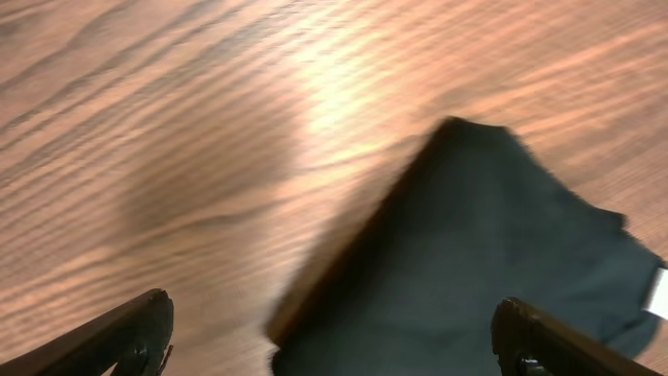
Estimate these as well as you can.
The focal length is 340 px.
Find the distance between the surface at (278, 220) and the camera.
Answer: About 0.208 metres from the camera.
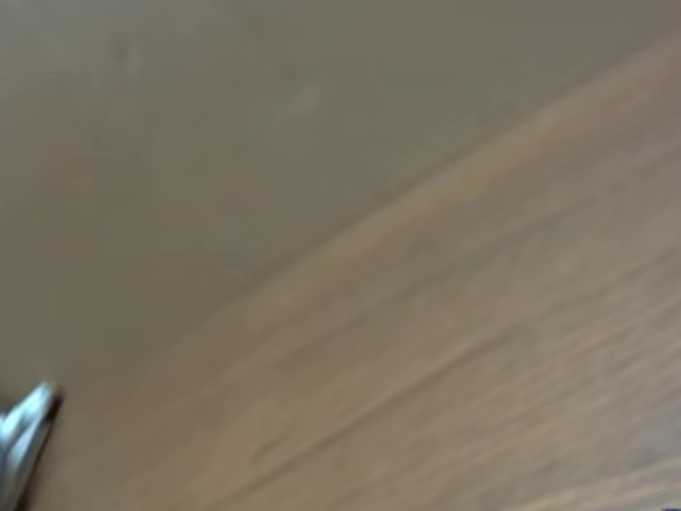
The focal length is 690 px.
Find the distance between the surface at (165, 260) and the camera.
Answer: About 0.677 metres from the camera.
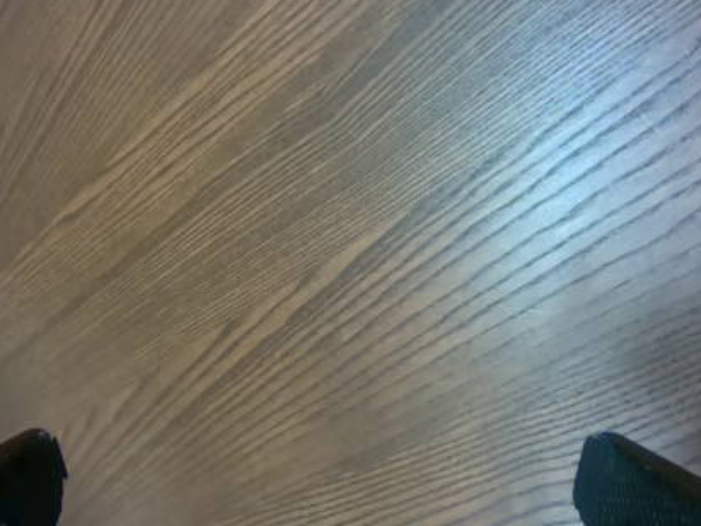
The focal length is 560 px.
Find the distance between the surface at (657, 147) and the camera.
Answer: About 0.250 metres from the camera.
